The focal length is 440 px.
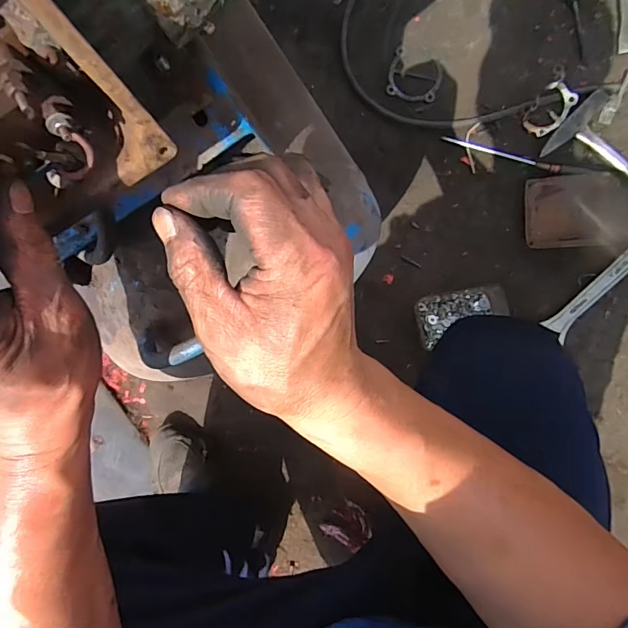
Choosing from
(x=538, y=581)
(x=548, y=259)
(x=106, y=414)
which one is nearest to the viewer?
(x=538, y=581)

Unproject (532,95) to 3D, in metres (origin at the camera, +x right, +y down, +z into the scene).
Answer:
(0.340, -0.341, 0.693)

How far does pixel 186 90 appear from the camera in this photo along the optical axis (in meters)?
0.27

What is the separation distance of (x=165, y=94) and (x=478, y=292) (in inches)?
21.50

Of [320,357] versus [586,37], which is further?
[586,37]

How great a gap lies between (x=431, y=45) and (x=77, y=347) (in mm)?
750

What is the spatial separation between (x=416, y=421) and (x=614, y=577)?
13.9 centimetres

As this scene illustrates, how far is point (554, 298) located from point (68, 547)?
2.227ft

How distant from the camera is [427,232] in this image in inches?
27.67

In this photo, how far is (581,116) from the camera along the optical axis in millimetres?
672

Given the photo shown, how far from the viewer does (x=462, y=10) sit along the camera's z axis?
71.7 centimetres

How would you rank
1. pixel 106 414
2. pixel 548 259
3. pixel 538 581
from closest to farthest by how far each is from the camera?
pixel 538 581, pixel 548 259, pixel 106 414

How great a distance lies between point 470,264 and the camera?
2.281 feet

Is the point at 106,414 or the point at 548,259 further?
the point at 106,414

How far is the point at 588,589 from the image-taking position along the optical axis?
23.1 centimetres

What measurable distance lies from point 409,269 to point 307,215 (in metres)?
0.54

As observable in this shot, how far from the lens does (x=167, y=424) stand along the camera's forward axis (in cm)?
73.0

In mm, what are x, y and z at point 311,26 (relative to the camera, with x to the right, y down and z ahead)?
(-3, -484, 749)

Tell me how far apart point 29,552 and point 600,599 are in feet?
0.94

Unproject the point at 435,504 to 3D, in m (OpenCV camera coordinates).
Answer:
(0.064, 0.099, 0.232)

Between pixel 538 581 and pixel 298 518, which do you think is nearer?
pixel 538 581

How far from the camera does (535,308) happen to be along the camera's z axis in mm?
678

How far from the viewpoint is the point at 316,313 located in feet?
0.59
